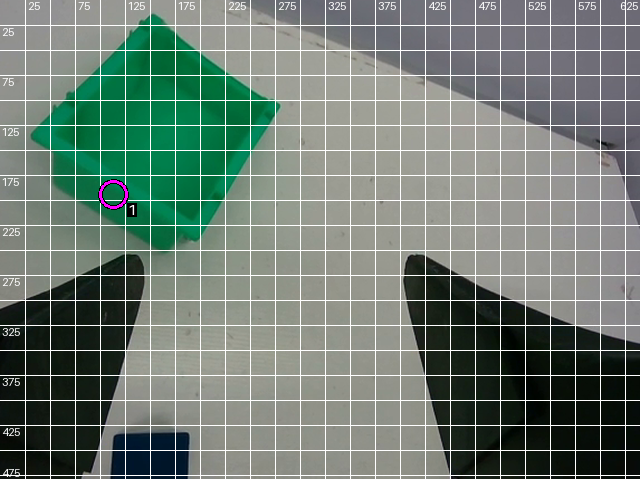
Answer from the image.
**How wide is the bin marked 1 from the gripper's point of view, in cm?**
12.1 centimetres.

